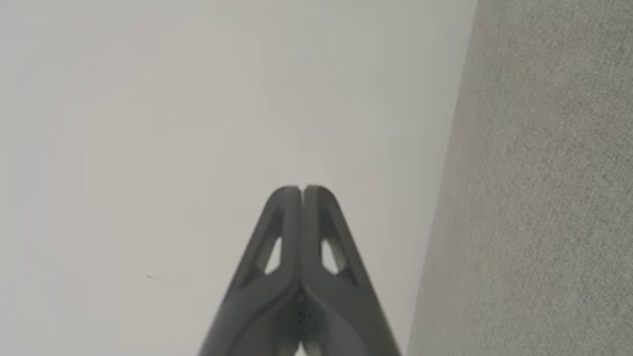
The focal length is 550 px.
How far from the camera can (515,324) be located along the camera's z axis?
0.295 metres

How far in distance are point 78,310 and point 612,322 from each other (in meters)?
0.609

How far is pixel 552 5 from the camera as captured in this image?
0.248 m

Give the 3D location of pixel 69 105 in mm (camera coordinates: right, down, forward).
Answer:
(-242, -71, 530)

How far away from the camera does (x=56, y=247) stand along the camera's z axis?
61.9 centimetres

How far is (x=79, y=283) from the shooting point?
647 mm

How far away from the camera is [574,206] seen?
233mm

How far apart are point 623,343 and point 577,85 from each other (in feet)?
0.323

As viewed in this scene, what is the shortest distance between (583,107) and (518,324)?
12.1cm

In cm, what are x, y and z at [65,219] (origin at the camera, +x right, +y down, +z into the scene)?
(-27.2, 4.5, 60.1)

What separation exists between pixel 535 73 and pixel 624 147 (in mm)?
76

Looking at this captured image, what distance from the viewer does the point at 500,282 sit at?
31.3cm

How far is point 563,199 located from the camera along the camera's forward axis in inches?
9.53

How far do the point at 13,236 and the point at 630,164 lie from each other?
0.605 meters

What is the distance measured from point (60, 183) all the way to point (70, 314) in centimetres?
18.4

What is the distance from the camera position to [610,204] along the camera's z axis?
21.0 cm

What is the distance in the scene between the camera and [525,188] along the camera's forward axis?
0.277 meters

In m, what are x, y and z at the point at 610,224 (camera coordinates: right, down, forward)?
(0.108, 0.017, 0.211)
